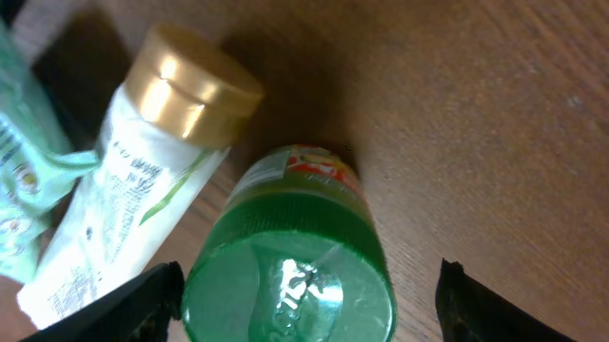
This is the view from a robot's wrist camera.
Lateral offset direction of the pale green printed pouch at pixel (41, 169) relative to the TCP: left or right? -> left
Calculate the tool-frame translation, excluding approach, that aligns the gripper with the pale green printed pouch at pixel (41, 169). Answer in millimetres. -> 103 mm left / 21 mm up
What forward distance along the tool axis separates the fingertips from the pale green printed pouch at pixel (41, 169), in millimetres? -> approx. 37 mm
